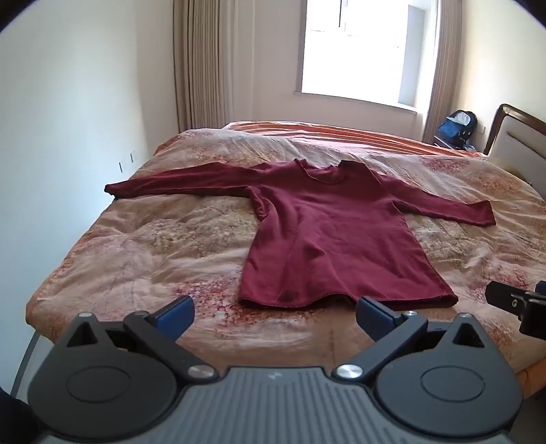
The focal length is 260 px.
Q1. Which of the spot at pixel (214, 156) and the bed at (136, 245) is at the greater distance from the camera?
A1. The spot at pixel (214, 156)

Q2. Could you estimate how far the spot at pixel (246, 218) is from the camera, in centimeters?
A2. 54.5 cm

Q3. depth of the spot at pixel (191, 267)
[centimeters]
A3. 41.8 cm

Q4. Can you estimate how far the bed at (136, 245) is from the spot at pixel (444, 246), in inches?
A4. 26.9 in

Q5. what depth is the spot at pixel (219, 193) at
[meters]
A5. 0.604 m

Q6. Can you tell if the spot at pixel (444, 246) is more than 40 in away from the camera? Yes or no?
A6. No

